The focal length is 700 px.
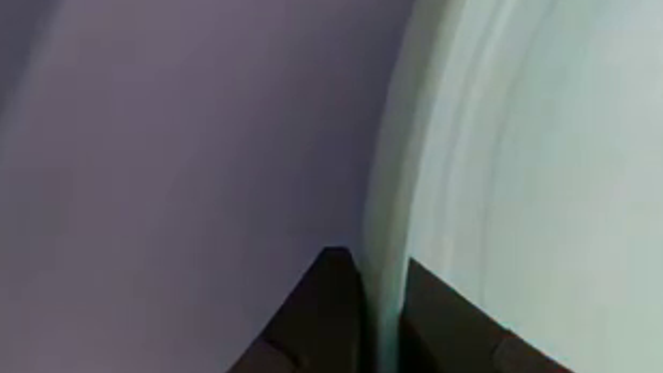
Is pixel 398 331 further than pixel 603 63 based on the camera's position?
No

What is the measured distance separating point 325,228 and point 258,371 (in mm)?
77

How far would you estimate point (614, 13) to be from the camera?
0.401ft

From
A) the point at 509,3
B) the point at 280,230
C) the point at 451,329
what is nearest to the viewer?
the point at 451,329

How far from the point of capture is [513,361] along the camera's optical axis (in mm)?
71

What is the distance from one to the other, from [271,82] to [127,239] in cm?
4.1

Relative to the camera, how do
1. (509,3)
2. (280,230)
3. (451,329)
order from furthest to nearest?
(280,230), (509,3), (451,329)

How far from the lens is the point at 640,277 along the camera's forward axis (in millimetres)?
138

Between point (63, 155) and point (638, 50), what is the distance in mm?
103

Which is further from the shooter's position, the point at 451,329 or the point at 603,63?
the point at 603,63

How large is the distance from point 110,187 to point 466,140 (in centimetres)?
6.1

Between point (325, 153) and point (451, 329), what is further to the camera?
point (325, 153)

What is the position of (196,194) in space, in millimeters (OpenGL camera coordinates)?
(-25, -1, -128)

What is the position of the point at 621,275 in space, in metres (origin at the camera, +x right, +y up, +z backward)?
(0.055, -0.017, -0.136)

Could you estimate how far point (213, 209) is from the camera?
13.0 cm

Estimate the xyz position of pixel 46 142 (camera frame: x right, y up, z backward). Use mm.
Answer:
(-48, 7, -112)

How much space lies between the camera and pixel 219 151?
130 millimetres

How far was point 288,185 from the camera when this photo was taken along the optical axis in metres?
0.139

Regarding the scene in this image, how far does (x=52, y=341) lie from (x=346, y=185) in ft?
0.213

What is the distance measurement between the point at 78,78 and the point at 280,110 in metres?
0.040

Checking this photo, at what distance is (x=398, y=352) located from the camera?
84mm

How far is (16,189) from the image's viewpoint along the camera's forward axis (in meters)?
0.110

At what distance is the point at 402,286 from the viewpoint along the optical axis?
0.090 meters
